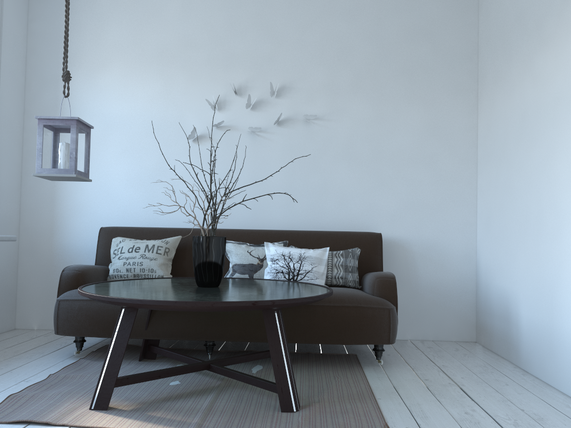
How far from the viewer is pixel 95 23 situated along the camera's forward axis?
13.3 feet

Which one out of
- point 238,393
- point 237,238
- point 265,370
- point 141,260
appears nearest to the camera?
point 238,393

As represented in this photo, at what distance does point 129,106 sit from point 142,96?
13cm

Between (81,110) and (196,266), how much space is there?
7.14 ft

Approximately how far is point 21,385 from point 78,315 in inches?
22.4

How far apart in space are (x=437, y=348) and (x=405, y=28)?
2496mm

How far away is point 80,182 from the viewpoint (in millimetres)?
3994

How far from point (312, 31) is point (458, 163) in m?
1.57

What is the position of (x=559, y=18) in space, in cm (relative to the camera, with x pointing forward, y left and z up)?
(268, -148, 111)

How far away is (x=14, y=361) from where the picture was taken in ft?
9.63

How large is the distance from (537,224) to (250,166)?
83.0 inches

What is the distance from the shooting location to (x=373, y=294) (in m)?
3.11

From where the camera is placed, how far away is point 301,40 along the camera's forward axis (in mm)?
3975

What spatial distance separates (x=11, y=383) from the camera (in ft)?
8.22

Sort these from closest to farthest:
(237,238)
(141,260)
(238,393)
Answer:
(238,393)
(141,260)
(237,238)

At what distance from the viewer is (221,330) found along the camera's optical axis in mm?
2928

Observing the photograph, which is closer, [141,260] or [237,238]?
[141,260]

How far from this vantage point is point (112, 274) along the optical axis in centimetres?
344

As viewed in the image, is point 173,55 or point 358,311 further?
point 173,55

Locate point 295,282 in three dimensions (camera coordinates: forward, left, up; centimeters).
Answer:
(306, -6, -37)

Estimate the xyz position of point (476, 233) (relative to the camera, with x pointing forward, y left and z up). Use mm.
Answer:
(3869, -1494, -79)

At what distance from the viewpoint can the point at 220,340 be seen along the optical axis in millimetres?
2935

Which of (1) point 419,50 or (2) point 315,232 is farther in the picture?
(1) point 419,50
